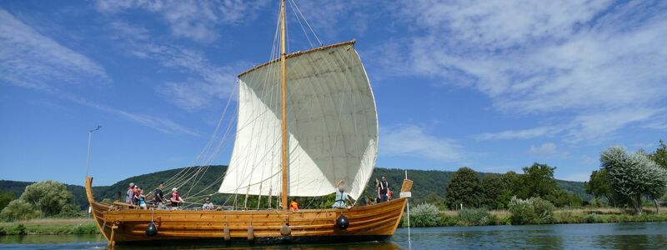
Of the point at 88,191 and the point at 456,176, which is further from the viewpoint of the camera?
the point at 456,176

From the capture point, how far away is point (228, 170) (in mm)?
26891

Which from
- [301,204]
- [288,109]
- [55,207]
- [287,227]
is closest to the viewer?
[287,227]

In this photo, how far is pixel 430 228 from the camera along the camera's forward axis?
41.0 m

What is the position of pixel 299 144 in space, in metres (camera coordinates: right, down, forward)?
(-1.81, 1.05, 25.30)

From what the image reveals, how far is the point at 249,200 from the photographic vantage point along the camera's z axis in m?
55.8

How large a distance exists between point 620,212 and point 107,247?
49044 millimetres

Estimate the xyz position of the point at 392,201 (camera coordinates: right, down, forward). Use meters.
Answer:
(2.60, 3.38, 20.89)

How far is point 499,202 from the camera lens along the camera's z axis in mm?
75812

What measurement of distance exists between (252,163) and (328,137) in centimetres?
473

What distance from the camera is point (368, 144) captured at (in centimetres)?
2325

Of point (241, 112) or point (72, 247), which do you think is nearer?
point (72, 247)

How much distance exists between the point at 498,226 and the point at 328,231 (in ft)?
88.2

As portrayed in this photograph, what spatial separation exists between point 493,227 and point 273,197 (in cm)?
1893

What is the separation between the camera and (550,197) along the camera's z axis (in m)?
75.6

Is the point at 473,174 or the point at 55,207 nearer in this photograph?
the point at 55,207

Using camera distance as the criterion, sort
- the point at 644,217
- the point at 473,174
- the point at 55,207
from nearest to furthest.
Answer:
the point at 644,217 < the point at 55,207 < the point at 473,174

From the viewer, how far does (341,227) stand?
65.3 ft

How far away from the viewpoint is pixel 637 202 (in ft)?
160

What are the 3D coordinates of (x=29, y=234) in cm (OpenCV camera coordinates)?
(-2420, 873, 3759)

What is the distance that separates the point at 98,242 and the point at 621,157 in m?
48.9

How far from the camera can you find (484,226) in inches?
1716

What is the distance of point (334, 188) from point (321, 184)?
732mm
